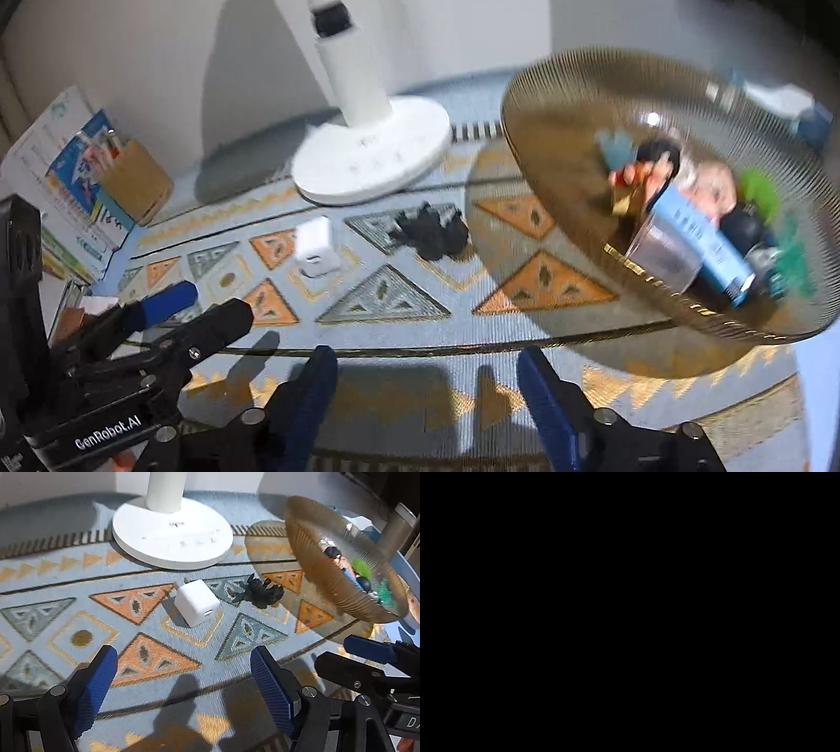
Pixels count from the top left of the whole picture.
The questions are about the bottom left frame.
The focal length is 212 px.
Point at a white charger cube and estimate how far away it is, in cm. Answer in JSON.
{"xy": [197, 602], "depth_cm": 17.1}
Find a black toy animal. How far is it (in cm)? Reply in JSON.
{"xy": [261, 592], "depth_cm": 20.5}
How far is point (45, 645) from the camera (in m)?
0.14
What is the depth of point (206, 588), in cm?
18.2
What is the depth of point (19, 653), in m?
0.13
